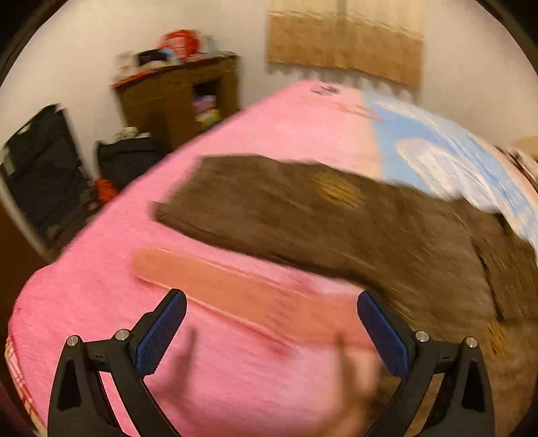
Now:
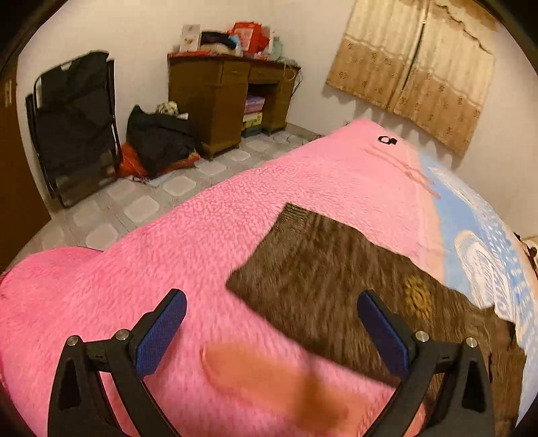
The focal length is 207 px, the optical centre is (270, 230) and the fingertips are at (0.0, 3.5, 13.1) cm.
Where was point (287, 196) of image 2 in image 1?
[203, 152]
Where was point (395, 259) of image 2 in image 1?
[302, 166]
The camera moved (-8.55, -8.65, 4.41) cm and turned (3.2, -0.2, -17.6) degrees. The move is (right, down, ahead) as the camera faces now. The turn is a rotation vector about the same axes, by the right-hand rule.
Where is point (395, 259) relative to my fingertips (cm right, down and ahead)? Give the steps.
Same point in image 1: (302, 166)
Lens distortion: too large to triangulate
Depth ~ 21.0 cm
Right of the camera ~ 14.7 cm
Down from the camera ~ 3.4 cm
From the fingertips = (right, down, depth) - fingertips = (14.7, 3.4, 21.0) - (0.0, 3.5, 13.1) = (14.7, -0.1, 7.9) cm
Is that point where the fingertips would close? no
